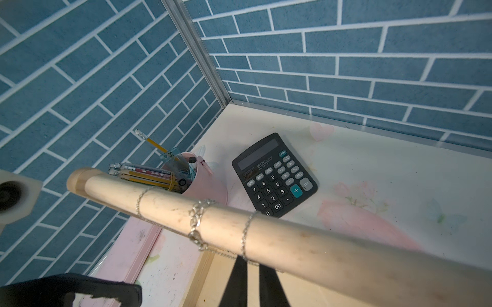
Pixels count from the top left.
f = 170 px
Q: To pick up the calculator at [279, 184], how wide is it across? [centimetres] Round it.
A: I'd put it at 12cm.
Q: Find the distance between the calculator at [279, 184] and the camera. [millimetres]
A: It's roughly 334mm from the lens.
